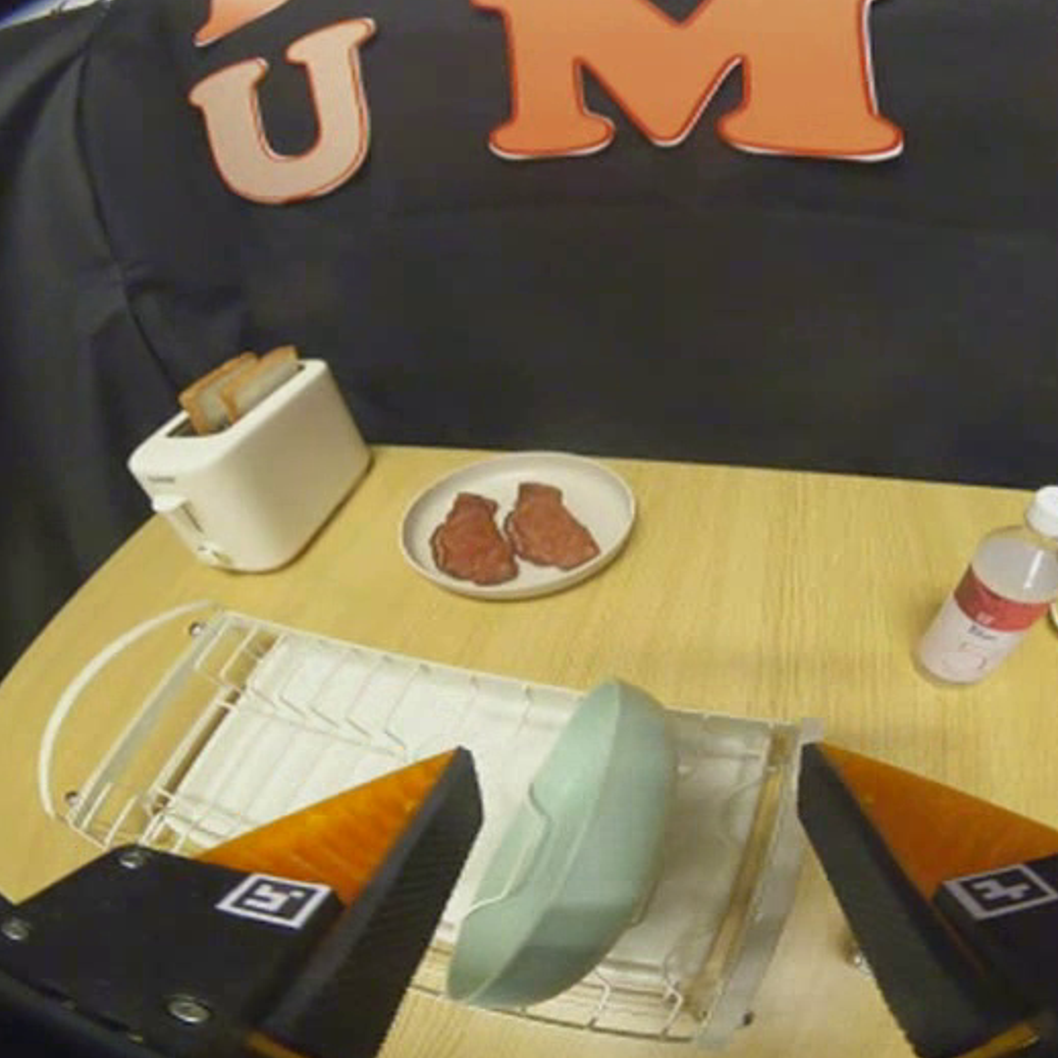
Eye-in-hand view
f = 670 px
width of the round dish at x=594, y=488:
19.7 cm
farther of the round dish at x=594, y=488 and the white toaster:
the round dish
the white toaster at x=249, y=482 to the dish rack at x=286, y=712 straight line:
21.2 cm
